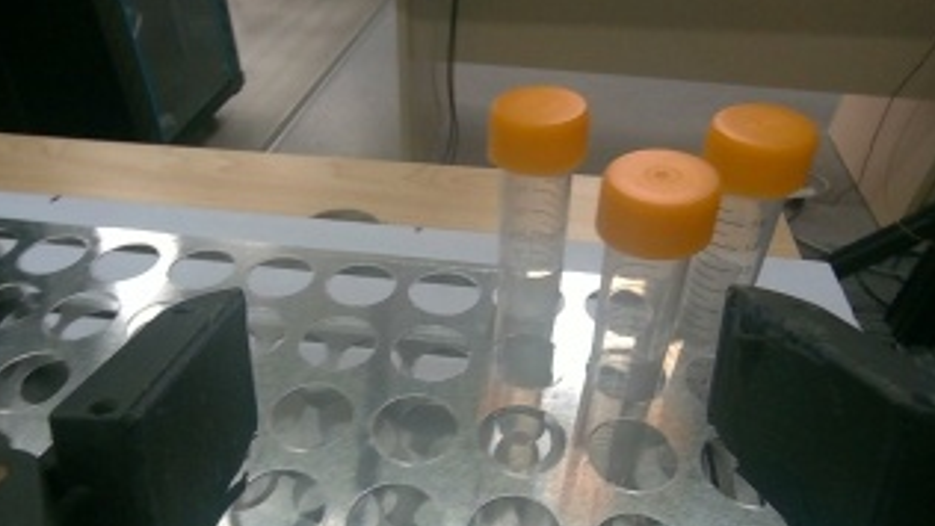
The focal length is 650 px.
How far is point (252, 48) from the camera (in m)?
2.41
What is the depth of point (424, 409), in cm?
14.6
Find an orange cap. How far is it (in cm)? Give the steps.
Position in the image: (661, 184)
Edges: (599, 205), (717, 205)
Size in pixels = 717 − 599 = 118 px
Physical size ≈ 2.0 cm
Distance = focal length × physical size / size in pixels = 650 × 2.0 / 118 = 11.0 cm
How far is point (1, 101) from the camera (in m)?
1.22
